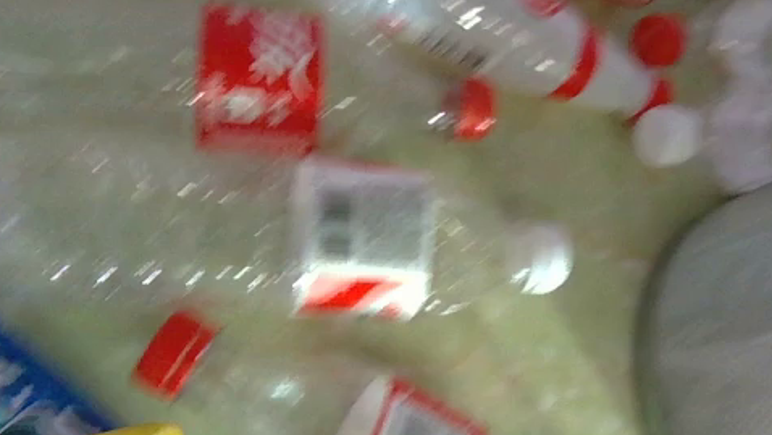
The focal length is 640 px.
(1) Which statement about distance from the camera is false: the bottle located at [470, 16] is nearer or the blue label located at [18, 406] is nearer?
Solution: the bottle is nearer
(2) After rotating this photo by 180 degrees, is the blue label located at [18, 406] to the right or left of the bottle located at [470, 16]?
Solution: right
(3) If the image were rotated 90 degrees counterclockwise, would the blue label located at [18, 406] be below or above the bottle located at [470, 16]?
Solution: below
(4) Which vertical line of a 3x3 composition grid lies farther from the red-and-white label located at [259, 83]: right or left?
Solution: right
